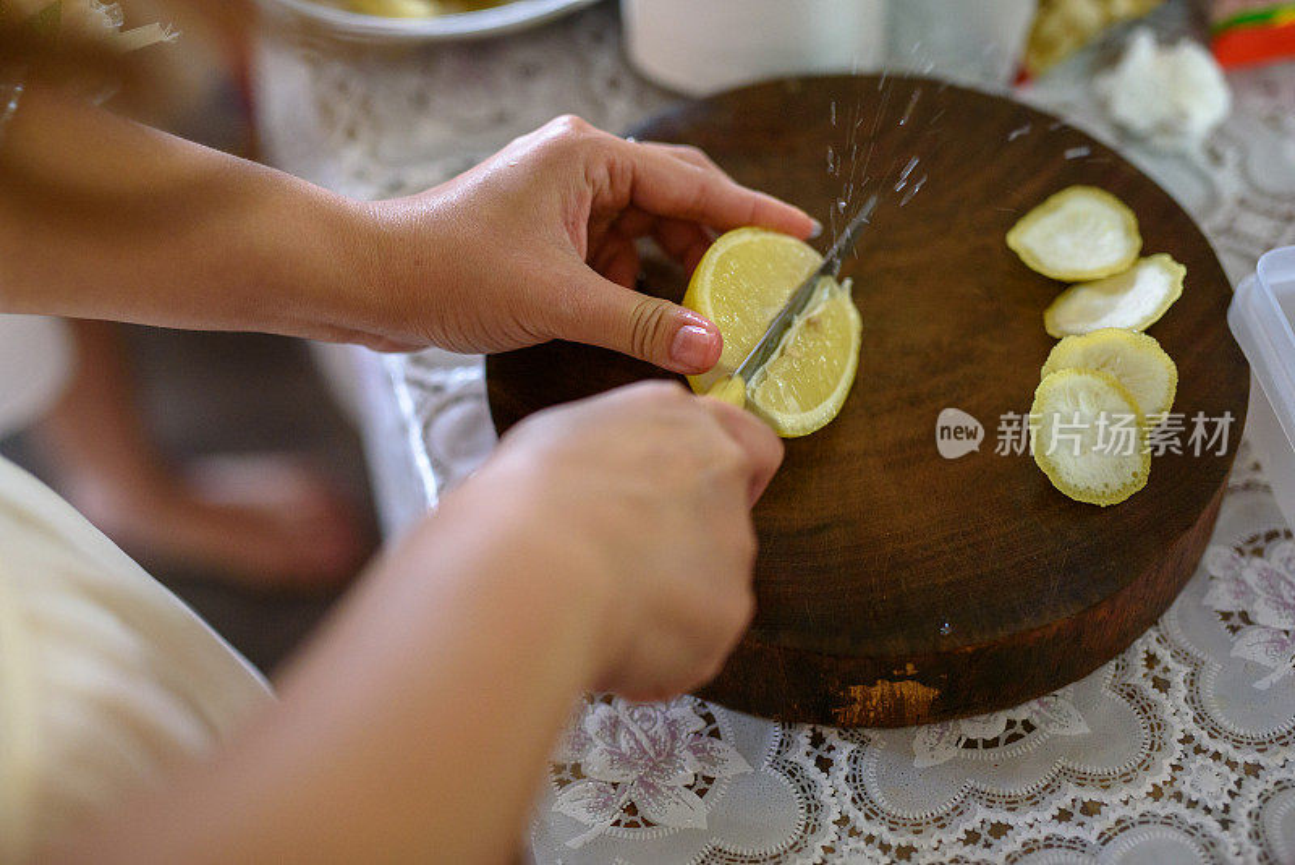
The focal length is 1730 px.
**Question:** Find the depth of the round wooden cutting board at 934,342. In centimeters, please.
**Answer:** about 62.8 cm

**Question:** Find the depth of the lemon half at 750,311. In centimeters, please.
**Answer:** about 61.4 cm

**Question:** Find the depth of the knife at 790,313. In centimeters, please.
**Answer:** about 60.3 cm

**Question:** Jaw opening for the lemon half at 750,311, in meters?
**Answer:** about 0.065 m

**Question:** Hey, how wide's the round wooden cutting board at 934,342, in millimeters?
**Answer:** about 258 mm

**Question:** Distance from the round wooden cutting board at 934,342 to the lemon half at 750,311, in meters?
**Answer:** about 0.070 m

